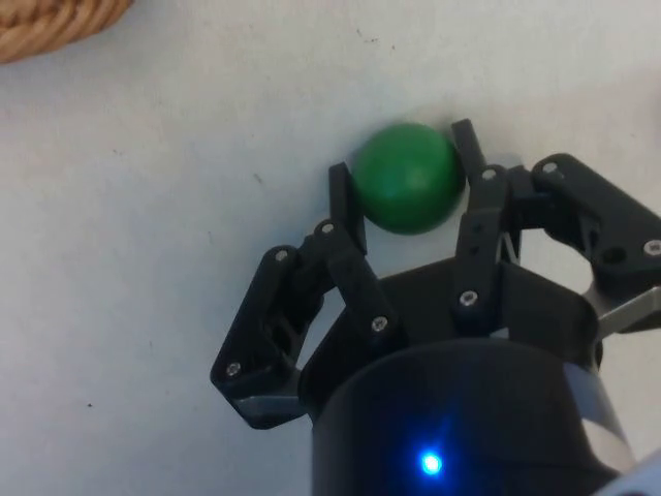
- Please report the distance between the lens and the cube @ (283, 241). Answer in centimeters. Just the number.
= not in frame
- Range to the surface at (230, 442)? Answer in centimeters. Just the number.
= 36.5
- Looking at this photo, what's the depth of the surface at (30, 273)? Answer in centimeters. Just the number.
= 28.7
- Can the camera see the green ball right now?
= yes
